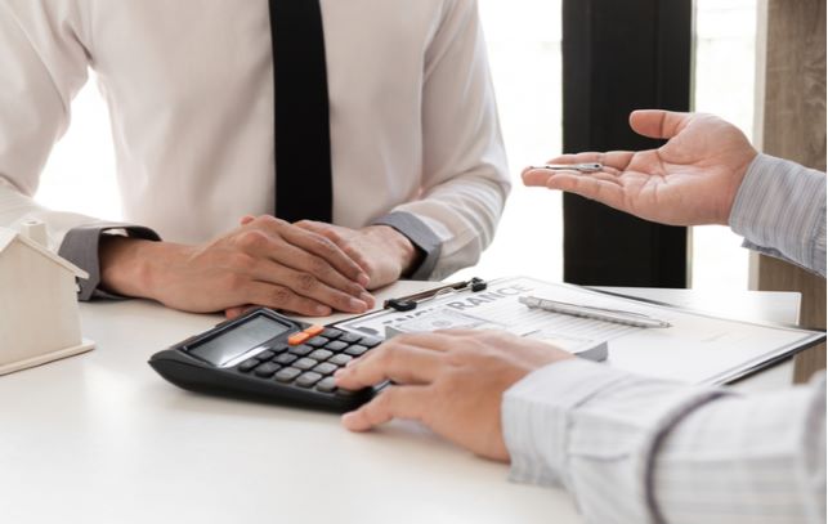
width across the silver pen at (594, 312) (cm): 1.1
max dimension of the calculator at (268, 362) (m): 0.170
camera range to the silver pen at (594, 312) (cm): 117.8
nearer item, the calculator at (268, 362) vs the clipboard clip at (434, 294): calculator
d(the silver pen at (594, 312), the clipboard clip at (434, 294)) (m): 0.167
